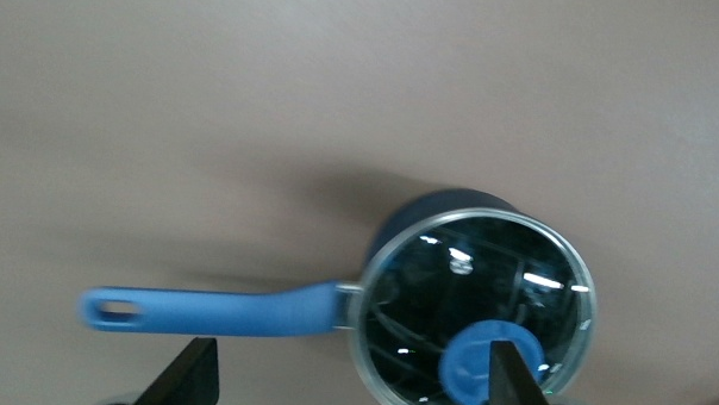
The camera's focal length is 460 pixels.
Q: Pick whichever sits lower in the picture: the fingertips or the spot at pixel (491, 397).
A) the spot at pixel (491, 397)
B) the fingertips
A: A
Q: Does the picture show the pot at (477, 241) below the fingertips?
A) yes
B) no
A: B
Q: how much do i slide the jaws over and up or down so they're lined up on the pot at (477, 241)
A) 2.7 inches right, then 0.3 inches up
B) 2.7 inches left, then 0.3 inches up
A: A
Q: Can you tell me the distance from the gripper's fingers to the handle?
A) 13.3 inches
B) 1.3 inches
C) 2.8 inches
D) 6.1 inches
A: D
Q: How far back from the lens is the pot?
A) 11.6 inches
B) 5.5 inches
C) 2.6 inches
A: A
